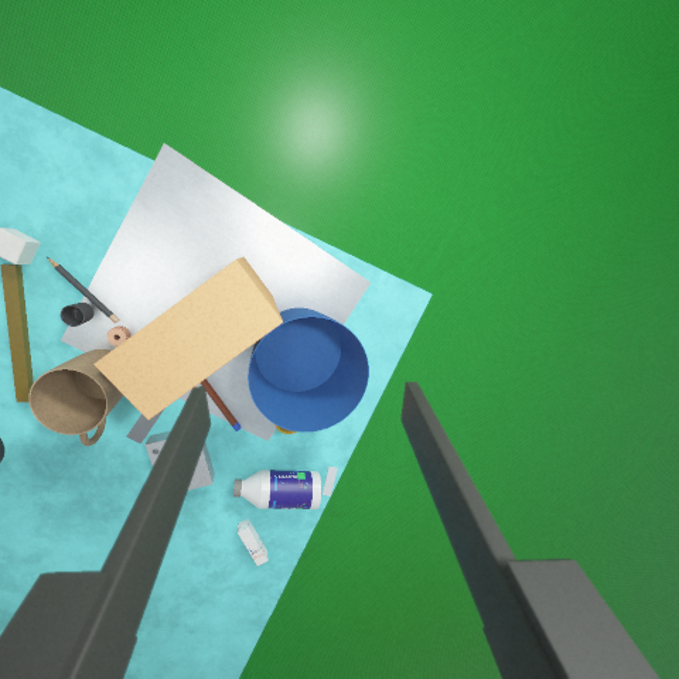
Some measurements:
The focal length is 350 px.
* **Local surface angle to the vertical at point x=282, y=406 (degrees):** 4
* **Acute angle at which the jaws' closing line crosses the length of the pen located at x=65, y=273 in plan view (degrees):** 50
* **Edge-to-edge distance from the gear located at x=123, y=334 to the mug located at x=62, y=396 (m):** 0.015
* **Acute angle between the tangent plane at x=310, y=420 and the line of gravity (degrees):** 3
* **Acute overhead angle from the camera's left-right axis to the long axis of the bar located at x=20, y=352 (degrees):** 84
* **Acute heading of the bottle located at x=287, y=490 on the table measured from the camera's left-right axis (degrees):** 9
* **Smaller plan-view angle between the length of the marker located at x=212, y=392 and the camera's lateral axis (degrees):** 61
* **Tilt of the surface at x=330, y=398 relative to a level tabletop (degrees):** 86
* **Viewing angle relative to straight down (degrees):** 20
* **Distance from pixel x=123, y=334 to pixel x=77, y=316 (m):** 0.077
